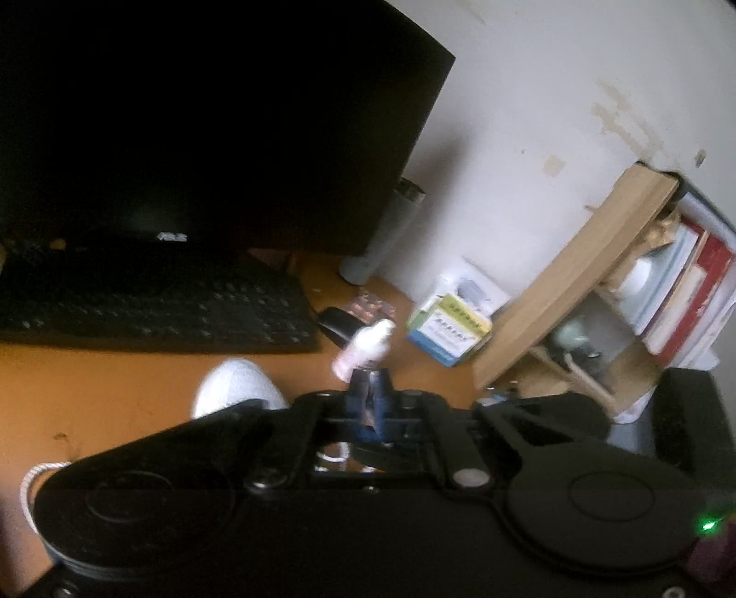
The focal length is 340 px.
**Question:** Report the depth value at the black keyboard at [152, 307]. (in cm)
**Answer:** 33.7cm.

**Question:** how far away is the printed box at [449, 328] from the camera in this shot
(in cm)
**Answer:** 57.8cm.

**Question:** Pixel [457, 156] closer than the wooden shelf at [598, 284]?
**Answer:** Nope.

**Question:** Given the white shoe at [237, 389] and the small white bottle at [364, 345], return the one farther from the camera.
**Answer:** The small white bottle.

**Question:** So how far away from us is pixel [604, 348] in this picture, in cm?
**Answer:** 65.3cm.

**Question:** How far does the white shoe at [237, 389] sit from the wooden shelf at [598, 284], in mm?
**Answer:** 539mm.

